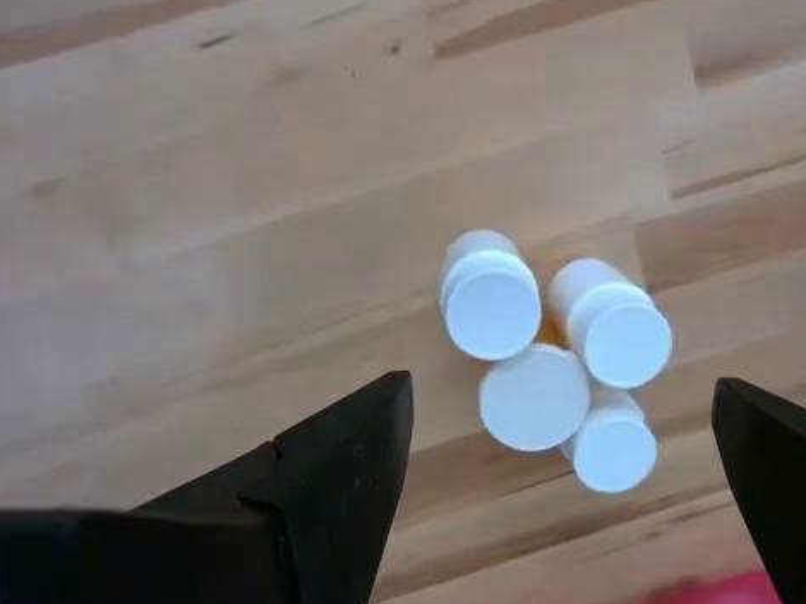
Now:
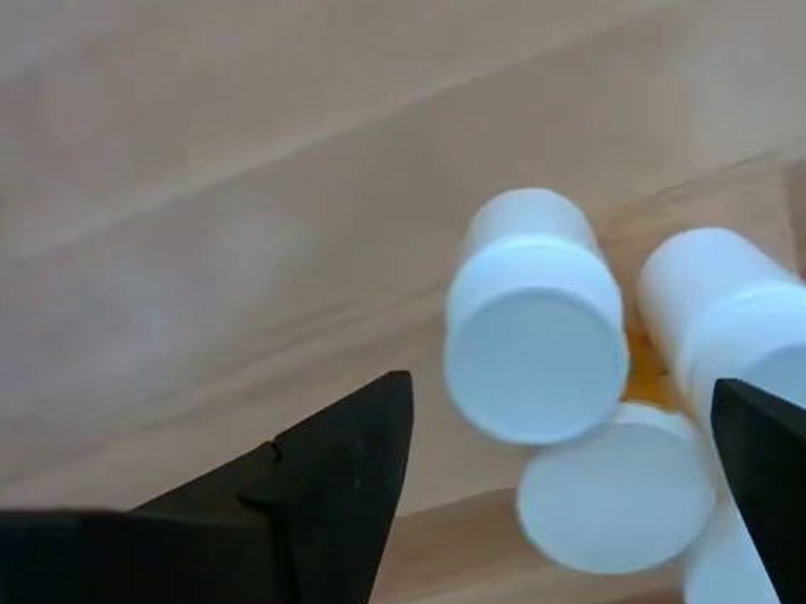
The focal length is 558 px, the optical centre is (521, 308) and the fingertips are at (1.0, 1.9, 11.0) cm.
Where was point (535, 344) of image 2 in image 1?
[495, 302]
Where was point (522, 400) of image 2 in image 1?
[487, 333]
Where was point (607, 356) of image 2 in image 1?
[531, 310]
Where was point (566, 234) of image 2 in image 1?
[508, 252]
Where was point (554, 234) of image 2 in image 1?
[501, 250]
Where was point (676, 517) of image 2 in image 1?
[568, 412]
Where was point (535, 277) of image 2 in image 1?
[495, 268]
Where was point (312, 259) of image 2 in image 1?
[341, 270]
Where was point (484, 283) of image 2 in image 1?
[468, 272]
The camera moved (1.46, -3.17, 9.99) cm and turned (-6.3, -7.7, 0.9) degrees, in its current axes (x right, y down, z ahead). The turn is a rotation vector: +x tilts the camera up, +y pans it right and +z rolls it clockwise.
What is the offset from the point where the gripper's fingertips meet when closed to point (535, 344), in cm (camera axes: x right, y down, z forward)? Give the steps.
Same point in image 1: (495, 302)
Lens distortion: small
Without the rotation = (495, 302) rotated by (6.3, 7.7, -0.9) degrees = (570, 240)
Shift in y = 240 - 344 = -104 px
Pixels from centre = 240 - 308 = -68 px
Depth = (focal length * move down - pixels from centre * move ahead) / shift = (558 * (-3.17) - (-68) * 9.99) / (-104) = (-1768.86 - (-679.32)) / (-104) = -1089.54 / (-104) = 10.5 cm
Right of the camera = (x - centre x) * depth / focal length = (535 - 521) * 10.5 / 558 = 0.3 cm
Down from the camera = (y - centre y) * depth / focal length = (344 - 308) * 10.5 / 558 = 0.7 cm
From the fingertips = (right, down, depth) - fingertips = (0.3, 0.7, 10.5) - (1.0, 1.9, 11.0) = (-0.7, -1.2, -0.5) cm
Between the fingers? maybe
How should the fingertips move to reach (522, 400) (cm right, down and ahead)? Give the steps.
Same point in image 1: (487, 333)
Lens distortion: small
Without the rotation = (487, 333) rotated by (6.3, 7.7, -0.9) degrees = (562, 271)
Shift in y = 271 - 400 = -129 px
Pixels from centre = 271 - 308 = -37 px
Depth = (focal length * move down - pixels from centre * move ahead) / shift = (558 * (-3.17) - (-37) * 9.99) / (-129) = (-1768.86 - (-369.63)) / (-129) = -1399.23 / (-129) = 10.8 cm
Right of the camera = (x - centre x) * depth / focal length = (522 - 521) * 10.8 / 558 = 0.0 cm
Down from the camera = (y - centre y) * depth / focal length = (400 - 308) * 10.8 / 558 = 1.8 cm
From the fingertips = (right, down, depth) - fingertips = (0.0, 1.8, 10.8) - (1.0, 1.9, 11.0) = (-1.0, -0.1, -0.2) cm
Between the fingers? yes
